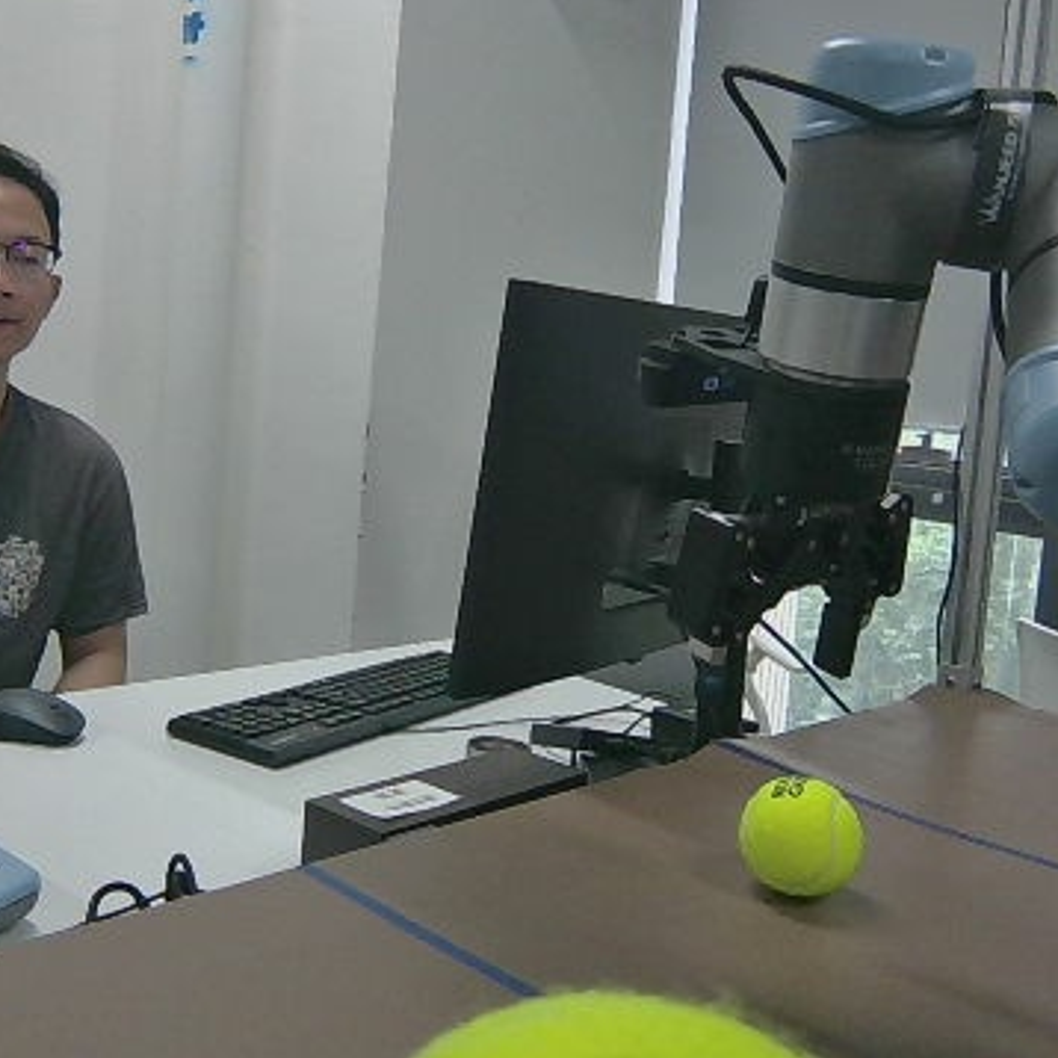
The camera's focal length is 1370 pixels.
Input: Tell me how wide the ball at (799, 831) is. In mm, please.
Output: approx. 70mm
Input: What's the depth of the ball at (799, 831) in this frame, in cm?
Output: approx. 77.1cm
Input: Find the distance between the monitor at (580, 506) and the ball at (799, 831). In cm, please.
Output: approx. 37.8cm
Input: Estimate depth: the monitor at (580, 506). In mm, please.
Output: approx. 1092mm
